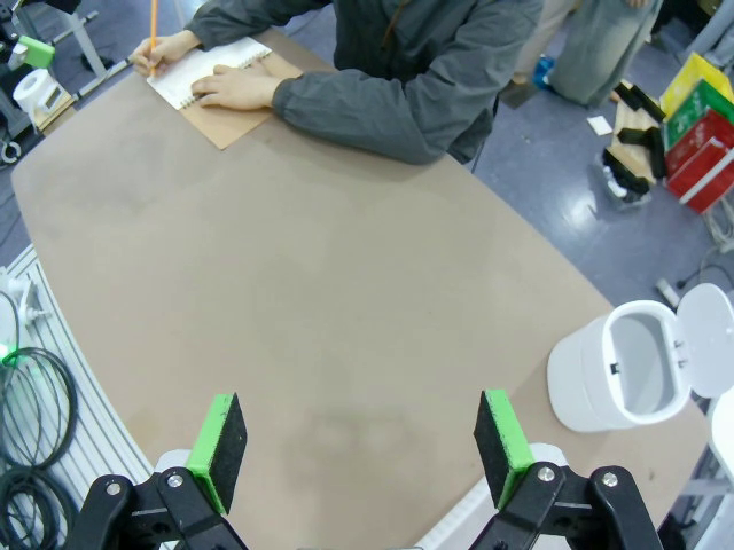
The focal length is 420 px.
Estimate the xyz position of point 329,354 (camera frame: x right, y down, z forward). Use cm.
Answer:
(-4.6, 8.4, 49.3)

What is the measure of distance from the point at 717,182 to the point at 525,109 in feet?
3.529

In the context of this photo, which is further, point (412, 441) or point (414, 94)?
point (414, 94)

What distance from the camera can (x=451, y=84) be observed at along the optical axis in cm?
50.1

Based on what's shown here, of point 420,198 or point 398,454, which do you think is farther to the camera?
point 420,198

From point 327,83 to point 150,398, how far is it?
487mm

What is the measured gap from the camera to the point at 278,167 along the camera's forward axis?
1.919 ft

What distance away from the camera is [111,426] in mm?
573

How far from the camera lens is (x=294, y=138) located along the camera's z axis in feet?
1.991

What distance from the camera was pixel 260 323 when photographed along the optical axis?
0.502 metres

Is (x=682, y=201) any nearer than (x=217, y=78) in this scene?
No

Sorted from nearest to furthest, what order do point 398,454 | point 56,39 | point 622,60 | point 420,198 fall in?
point 398,454 < point 420,198 < point 622,60 < point 56,39

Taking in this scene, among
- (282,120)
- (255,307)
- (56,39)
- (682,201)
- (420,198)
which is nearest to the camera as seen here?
(255,307)

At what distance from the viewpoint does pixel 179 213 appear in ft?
1.812

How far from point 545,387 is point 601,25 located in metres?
1.748

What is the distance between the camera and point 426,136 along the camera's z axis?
53.6cm

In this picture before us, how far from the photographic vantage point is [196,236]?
0.540 meters

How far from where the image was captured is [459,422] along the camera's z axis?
470 mm

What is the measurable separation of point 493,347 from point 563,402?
113mm

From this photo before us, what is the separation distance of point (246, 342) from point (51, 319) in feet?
1.541

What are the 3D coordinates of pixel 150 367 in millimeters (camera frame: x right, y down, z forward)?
(-276, 105, 473)

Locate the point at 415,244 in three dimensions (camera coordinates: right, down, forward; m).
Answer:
(0.063, -0.053, 0.550)

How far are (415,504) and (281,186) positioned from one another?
455 mm
